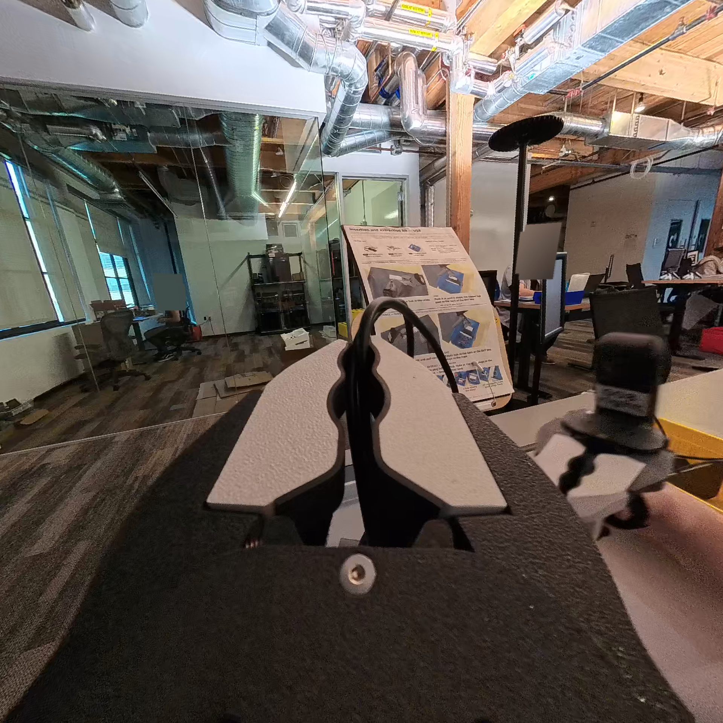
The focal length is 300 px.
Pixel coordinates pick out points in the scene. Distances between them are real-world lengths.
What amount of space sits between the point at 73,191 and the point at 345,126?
16.554 feet

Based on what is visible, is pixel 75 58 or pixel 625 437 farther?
pixel 75 58

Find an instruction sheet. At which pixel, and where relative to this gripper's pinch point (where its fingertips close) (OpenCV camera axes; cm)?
(426, 305), offset (13.3, -10.6, 47.4)

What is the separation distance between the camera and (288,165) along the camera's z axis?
3.687 meters

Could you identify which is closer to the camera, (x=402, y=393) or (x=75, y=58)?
(x=402, y=393)

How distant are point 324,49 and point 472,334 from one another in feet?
8.810

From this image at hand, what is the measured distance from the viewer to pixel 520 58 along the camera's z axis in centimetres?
236.4

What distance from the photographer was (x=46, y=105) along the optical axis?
8.189 ft

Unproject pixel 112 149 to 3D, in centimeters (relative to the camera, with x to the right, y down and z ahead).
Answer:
(-277.5, -236.8, 338.5)

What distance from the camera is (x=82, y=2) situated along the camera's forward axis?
176.1cm

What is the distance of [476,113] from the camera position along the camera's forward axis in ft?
10.368

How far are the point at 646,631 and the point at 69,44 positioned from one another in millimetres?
3466

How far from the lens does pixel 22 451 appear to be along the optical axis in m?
2.343

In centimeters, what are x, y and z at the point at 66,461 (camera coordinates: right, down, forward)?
(-209.8, 70.7, 215.4)

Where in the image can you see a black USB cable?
[365,331]

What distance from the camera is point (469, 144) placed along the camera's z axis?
290.5cm

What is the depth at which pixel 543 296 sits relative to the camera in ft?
3.464

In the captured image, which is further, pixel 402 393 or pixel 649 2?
pixel 649 2

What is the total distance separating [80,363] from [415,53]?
5674 mm
